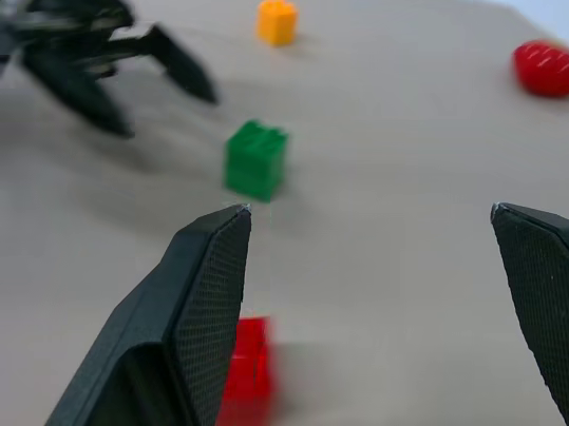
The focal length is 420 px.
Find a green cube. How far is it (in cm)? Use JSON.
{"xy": [257, 149], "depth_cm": 24.6}
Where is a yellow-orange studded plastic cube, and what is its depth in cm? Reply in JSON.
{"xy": [278, 15], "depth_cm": 42.2}
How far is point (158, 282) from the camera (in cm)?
6.6
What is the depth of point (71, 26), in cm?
24.1
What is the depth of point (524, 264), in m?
0.087
